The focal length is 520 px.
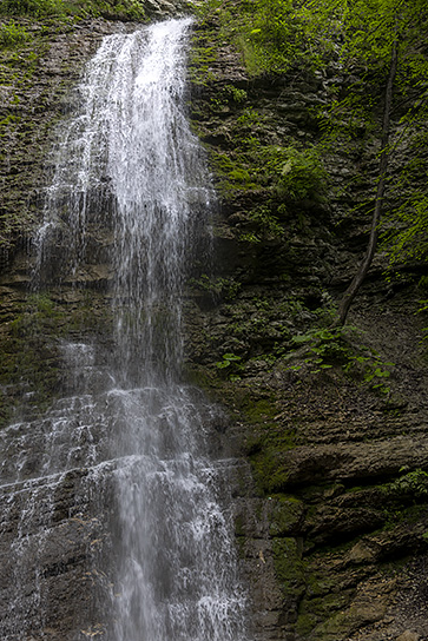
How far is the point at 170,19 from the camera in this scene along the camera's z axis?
1611 centimetres

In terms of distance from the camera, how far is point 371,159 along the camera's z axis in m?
10.9

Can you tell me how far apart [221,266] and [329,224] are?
242 cm

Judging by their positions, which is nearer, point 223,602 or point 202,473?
point 223,602

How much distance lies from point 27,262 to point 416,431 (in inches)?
262

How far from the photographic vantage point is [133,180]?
9.80 m

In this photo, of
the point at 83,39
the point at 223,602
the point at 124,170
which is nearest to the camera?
the point at 223,602

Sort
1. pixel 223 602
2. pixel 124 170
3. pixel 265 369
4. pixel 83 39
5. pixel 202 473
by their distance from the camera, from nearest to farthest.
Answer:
pixel 223 602, pixel 202 473, pixel 265 369, pixel 124 170, pixel 83 39

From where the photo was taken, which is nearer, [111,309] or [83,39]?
[111,309]

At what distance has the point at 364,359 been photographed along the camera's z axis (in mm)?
7886

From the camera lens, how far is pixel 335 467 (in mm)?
6199

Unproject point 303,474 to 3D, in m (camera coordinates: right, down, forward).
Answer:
(1.07, 1.87, 6.22)

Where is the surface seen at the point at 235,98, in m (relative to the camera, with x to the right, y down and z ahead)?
(0.41, -4.61, 11.21)

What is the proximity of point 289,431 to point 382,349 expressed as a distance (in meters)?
2.44

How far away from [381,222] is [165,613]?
6315 mm

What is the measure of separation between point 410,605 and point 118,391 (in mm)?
4653

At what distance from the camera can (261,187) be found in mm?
9787

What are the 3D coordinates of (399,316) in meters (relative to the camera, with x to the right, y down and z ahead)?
(3.14, -0.04, 9.11)

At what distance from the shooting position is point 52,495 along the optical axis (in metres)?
6.03

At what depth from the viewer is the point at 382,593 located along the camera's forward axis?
5.17m

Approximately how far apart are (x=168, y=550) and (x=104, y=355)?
3.48 meters

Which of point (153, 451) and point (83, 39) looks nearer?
point (153, 451)

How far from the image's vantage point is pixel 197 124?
10.9m
